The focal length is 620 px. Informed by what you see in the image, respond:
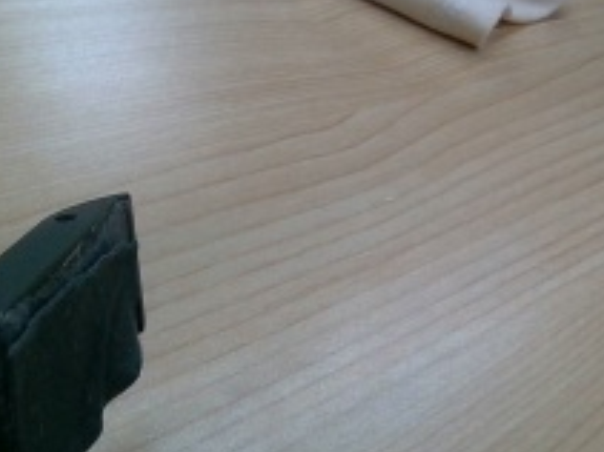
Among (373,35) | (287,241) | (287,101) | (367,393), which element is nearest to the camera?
(367,393)

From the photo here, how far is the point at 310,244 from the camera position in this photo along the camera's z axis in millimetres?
156

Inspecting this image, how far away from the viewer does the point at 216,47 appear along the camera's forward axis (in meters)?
0.203

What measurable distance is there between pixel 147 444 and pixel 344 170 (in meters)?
0.090

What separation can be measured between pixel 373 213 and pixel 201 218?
0.045m

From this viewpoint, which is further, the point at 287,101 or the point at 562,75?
the point at 562,75

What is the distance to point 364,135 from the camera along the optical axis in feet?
0.613

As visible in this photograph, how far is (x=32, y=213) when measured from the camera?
0.149m

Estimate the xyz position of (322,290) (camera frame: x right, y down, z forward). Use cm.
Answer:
(0.5, 1.5, 14.8)

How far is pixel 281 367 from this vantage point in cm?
13.4

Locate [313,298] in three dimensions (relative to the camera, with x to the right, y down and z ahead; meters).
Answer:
(0.003, 0.017, 0.146)

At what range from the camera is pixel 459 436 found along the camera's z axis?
13.0cm

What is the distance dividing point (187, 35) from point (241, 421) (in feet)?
0.430

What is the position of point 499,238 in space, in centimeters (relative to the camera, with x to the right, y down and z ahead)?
(5.5, 0.4, 16.9)

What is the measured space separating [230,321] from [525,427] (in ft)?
0.225

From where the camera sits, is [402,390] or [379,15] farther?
[379,15]

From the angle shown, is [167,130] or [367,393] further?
[167,130]

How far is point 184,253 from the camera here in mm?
149

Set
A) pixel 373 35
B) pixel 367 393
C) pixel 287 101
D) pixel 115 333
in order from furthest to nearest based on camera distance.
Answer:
pixel 373 35
pixel 287 101
pixel 367 393
pixel 115 333

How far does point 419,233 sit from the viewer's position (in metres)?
0.165

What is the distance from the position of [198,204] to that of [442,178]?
7.1 cm

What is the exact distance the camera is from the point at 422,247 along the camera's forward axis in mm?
162

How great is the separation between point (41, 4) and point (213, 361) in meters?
0.138
